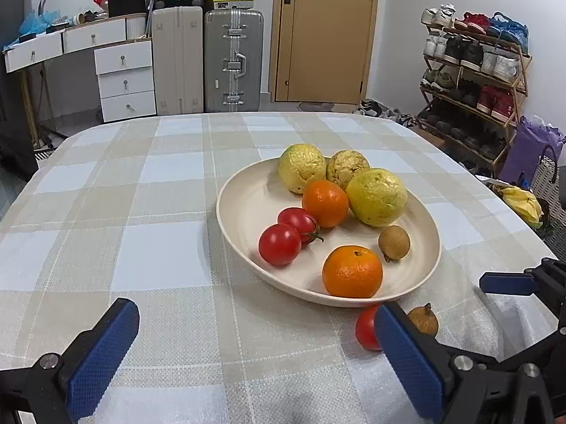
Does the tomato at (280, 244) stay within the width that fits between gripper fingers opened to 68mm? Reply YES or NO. YES
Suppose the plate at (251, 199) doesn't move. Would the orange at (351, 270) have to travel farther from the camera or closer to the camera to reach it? farther
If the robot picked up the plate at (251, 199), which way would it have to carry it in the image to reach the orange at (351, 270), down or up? down
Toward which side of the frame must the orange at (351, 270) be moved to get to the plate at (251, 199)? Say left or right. left
